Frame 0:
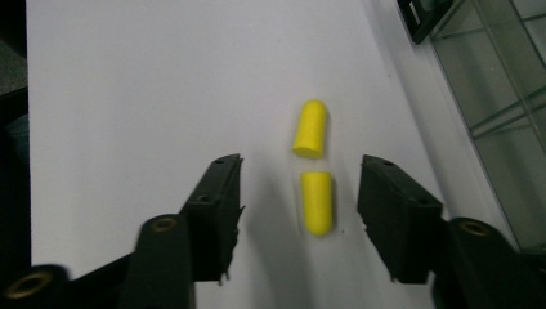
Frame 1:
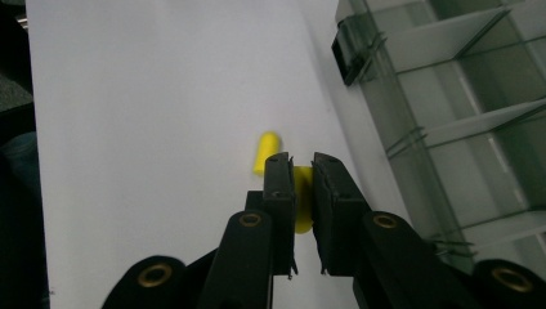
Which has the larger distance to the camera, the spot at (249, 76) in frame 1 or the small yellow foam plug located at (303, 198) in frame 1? The spot at (249, 76) in frame 1.
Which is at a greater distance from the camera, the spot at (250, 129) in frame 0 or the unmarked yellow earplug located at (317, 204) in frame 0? The spot at (250, 129) in frame 0.
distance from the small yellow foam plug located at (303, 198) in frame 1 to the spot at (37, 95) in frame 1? Approx. 19 cm.
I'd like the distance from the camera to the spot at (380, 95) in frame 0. Approx. 13 cm.
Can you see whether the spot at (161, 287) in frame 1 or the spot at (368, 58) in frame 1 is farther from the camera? The spot at (368, 58) in frame 1.
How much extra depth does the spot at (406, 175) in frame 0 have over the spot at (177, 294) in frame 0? Approx. 3 cm.
